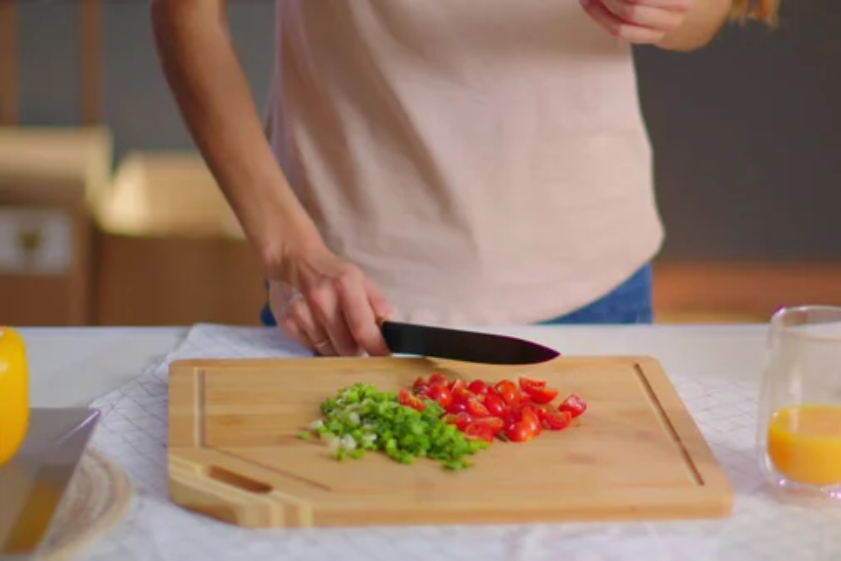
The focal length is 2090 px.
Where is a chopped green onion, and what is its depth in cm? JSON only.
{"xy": [388, 428], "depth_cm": 142.0}
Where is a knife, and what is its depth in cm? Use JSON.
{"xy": [462, 345], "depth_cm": 157.2}
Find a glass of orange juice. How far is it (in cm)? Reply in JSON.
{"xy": [821, 402], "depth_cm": 137.1}
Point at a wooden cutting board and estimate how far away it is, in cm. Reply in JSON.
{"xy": [498, 486], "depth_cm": 135.3}
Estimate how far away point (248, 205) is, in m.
1.78
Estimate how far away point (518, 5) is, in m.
1.84
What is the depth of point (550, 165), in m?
1.88
